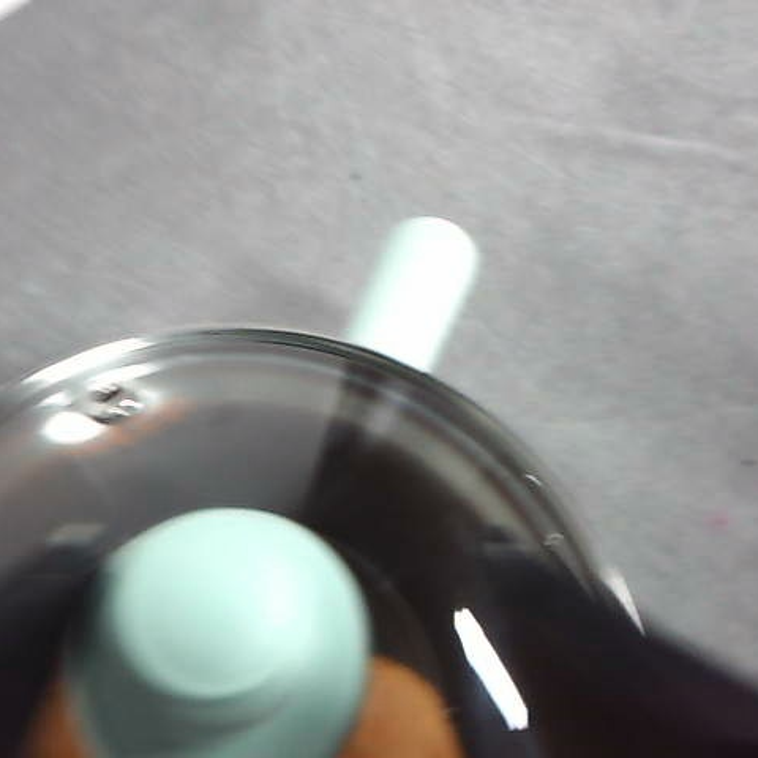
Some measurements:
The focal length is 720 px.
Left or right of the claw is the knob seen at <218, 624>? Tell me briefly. From what I can see, left.
